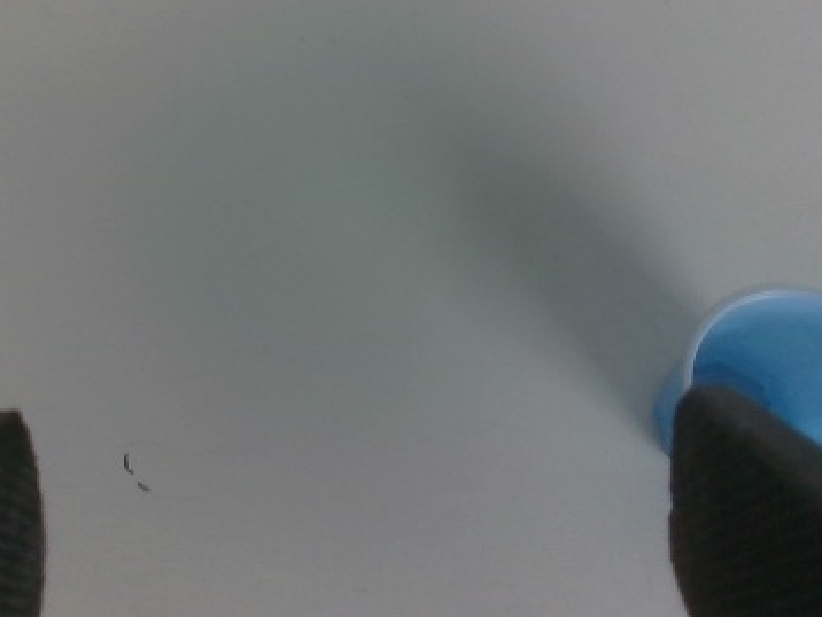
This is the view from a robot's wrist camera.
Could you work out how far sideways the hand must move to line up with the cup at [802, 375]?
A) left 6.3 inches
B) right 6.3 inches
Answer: B
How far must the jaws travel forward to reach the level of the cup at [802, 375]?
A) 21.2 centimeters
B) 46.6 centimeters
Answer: A
